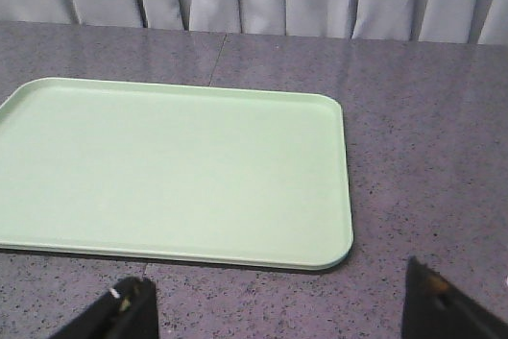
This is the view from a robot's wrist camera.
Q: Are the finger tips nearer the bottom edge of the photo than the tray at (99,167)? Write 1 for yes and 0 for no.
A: 1.
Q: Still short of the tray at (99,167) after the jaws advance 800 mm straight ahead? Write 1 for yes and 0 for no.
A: 0
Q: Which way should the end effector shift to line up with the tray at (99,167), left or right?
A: Left.
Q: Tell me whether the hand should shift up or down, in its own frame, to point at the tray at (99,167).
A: Down.
